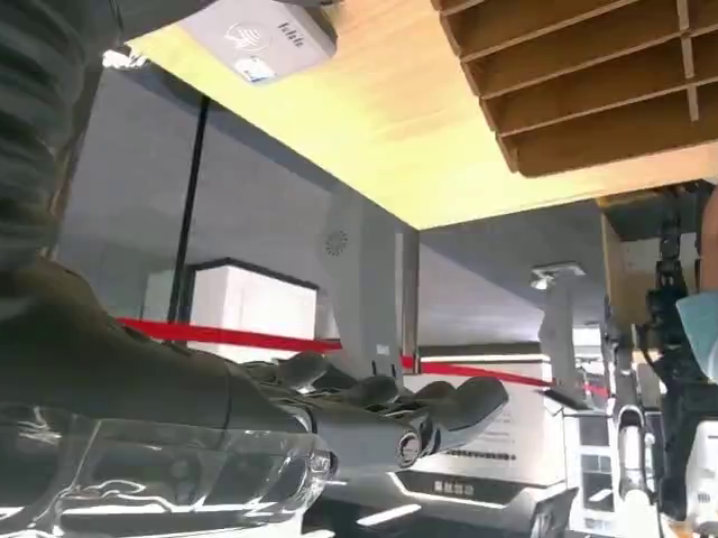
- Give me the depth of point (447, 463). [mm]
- 7450mm
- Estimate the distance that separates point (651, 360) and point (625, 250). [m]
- 1.193m
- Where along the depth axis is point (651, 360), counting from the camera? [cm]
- 187.8cm
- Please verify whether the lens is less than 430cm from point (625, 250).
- Yes
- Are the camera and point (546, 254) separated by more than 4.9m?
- No
